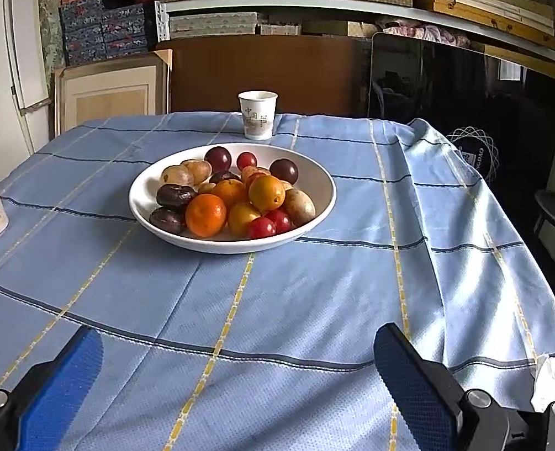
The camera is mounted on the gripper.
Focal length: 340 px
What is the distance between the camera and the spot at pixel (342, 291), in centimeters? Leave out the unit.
32.4

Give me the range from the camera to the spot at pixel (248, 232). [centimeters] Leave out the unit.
35.1

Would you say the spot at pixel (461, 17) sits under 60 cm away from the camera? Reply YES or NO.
NO

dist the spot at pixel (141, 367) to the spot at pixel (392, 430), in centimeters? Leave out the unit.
19.9

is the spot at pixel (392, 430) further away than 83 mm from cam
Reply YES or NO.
YES

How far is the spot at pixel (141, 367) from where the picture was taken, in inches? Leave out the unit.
9.4

